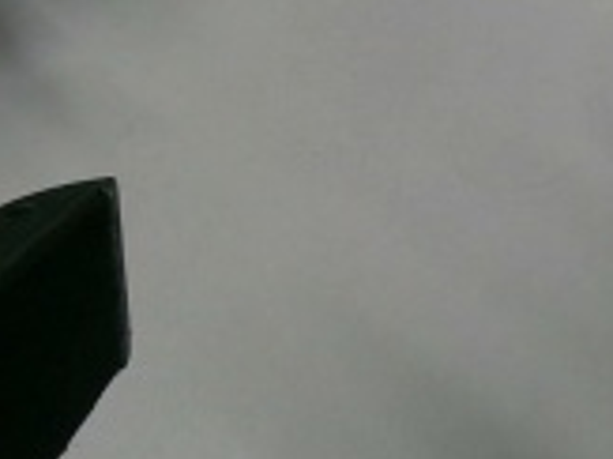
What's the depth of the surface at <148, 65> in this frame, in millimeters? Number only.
300
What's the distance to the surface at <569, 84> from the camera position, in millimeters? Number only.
218
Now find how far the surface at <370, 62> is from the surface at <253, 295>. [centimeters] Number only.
8.5
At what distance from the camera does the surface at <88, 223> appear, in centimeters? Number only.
8.9
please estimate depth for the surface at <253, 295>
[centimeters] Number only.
22.0
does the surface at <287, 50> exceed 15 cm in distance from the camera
yes
